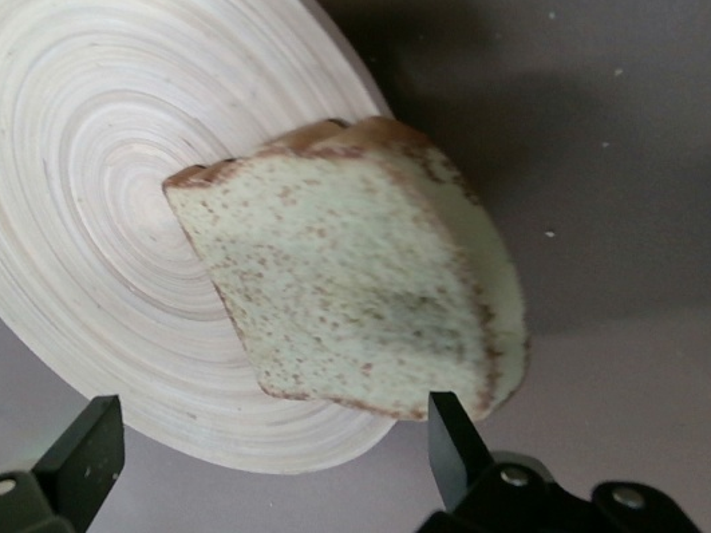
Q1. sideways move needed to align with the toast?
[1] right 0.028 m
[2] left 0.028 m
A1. 1

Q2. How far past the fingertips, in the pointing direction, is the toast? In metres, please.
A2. 0.014 m.

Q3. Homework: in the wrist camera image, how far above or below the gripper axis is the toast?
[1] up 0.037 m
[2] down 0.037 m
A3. 1

